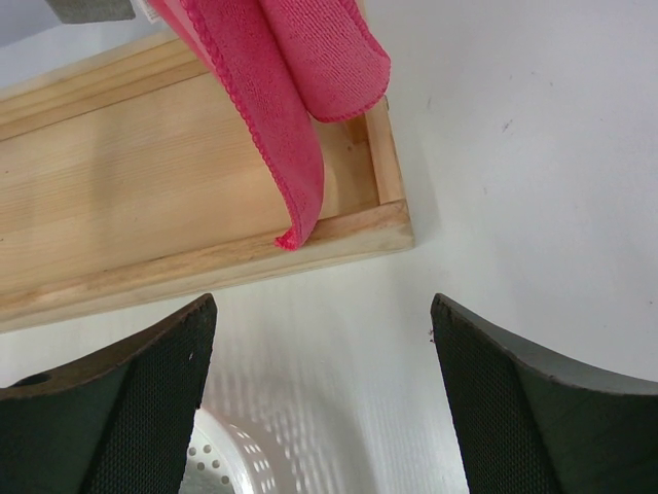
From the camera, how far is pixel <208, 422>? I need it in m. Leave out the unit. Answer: 0.202
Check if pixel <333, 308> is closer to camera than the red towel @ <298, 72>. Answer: nope
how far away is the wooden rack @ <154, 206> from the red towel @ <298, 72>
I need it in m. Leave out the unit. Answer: 0.240
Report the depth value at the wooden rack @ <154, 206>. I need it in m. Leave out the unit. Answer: 0.360
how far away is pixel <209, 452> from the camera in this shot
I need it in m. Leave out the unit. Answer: 0.280
